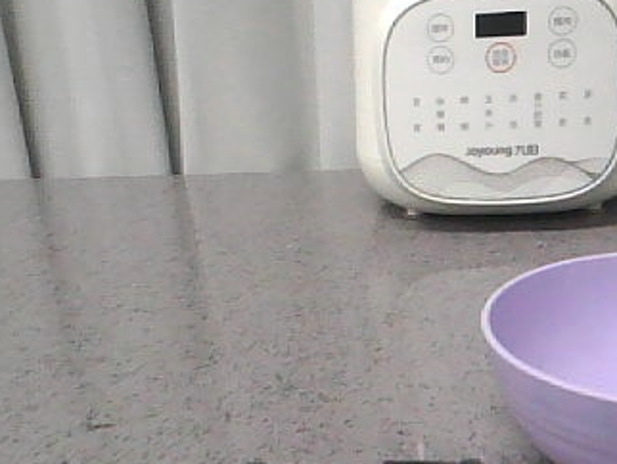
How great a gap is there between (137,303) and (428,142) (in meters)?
0.208

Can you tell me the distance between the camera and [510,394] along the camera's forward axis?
1.053 feet

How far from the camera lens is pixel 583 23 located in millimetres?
570

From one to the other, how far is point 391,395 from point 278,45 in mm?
465

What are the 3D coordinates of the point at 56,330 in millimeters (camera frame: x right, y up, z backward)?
(-139, -55, -534)

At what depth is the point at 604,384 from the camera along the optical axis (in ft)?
1.237

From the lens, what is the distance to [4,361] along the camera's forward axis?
1.641 ft

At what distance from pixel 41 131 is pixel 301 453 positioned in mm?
596

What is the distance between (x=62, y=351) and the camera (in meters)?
0.504

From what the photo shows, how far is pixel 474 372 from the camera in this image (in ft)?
1.410

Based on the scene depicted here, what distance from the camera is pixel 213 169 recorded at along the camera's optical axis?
84.8 centimetres

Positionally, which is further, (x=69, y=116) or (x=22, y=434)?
(x=69, y=116)

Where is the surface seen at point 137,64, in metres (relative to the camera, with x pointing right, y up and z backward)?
(-0.147, 0.144, -0.836)

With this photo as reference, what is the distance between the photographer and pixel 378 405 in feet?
1.346

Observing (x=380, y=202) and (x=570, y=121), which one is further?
(x=380, y=202)

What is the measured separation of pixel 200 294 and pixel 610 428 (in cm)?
32.2

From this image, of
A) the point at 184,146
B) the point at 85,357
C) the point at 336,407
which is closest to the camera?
the point at 336,407

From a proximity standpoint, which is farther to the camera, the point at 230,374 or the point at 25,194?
the point at 25,194

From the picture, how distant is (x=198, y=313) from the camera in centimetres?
53.5

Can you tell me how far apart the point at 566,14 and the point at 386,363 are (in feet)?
0.841

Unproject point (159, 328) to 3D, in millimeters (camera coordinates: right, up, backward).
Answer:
(-81, -53, -519)

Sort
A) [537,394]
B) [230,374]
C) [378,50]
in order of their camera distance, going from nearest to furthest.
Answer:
[537,394], [230,374], [378,50]

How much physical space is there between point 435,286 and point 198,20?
37.8 cm
